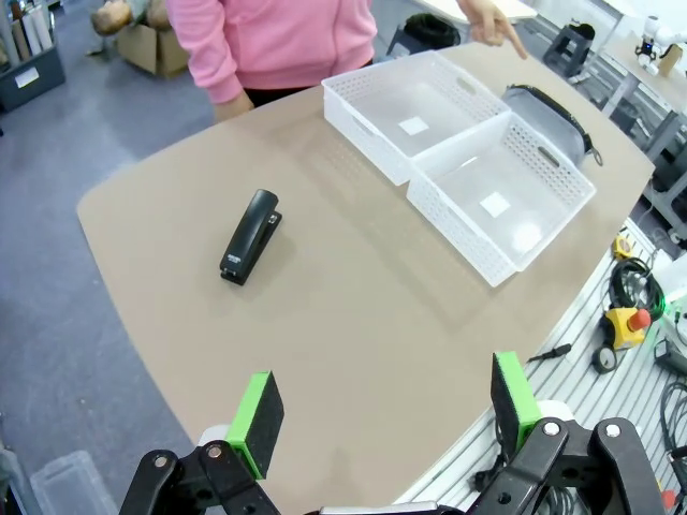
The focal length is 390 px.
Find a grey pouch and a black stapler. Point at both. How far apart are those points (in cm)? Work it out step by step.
Grey pouch: pixel (547, 117), depth ≈ 67.4 cm
Black stapler: pixel (256, 227), depth ≈ 46.5 cm
Gap across the image ≈ 57.5 cm
Depth gap = 67.4 − 46.5 = 20.9 cm
Total distance = √(gap across the image² + depth gap²) = √(57.5² + 20.9²) = 61.2 cm
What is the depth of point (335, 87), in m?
0.61
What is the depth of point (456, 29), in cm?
175.7
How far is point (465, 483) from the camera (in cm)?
51.4
